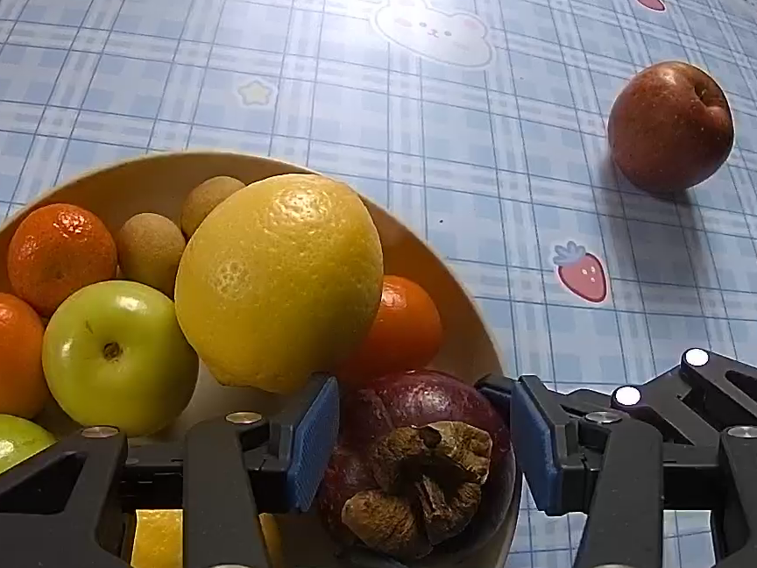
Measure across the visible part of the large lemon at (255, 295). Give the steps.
Actual span ≈ 6.0 cm
Edges: (184, 334), (376, 230)
Span in the image = √((376 - 184)² + (334 - 230)²) = 218 px
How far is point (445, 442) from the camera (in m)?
0.148
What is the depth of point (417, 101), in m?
0.306
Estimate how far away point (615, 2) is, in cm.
41.0
